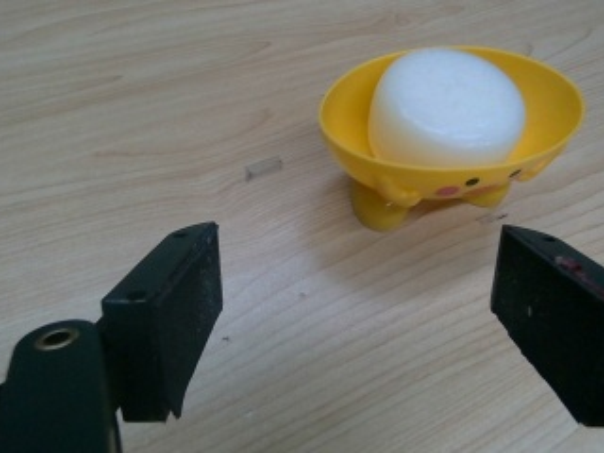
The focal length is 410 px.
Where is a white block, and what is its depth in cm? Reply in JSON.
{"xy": [446, 106], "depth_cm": 16.6}
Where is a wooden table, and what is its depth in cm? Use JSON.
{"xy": [108, 114], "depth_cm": 23.2}
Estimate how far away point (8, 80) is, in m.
0.238
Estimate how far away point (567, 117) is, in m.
0.190
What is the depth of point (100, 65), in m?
0.252
